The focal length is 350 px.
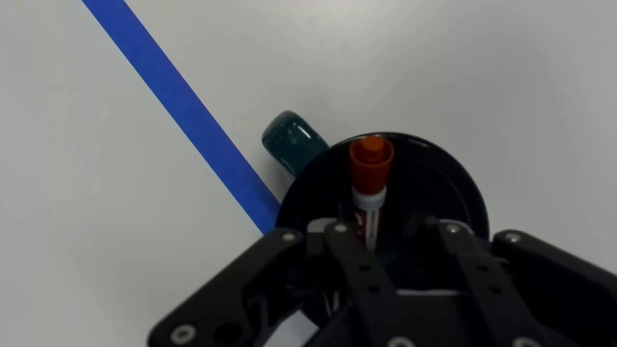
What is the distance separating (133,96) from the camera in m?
0.258

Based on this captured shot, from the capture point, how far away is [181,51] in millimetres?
256

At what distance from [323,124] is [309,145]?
0.081m

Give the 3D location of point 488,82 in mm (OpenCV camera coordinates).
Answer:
(129, -67, 258)

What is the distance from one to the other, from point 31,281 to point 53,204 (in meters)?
0.062

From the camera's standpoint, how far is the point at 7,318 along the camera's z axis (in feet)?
0.882

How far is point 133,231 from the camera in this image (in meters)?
0.264

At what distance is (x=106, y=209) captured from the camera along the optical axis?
26.3 cm

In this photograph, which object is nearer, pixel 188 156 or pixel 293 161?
pixel 293 161

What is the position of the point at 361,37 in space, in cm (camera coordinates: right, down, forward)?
(3.7, -9.9, 25.5)

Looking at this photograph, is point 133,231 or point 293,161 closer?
point 293,161

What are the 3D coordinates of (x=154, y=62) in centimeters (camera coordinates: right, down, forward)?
(-11.3, -8.1, 25.7)

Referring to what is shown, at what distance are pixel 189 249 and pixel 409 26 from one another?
23.0 cm

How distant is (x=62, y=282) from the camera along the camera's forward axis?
0.267 metres

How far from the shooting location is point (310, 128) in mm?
185

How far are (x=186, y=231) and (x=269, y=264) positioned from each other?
0.587 feet

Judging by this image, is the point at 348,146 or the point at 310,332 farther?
the point at 310,332

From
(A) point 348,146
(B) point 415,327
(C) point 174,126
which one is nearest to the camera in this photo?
(B) point 415,327

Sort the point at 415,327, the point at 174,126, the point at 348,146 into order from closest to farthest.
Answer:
the point at 415,327, the point at 348,146, the point at 174,126

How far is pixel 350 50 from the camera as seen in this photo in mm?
256

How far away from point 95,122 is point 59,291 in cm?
13.1

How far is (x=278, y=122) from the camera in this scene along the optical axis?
188 mm

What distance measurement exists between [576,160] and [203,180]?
0.276 meters
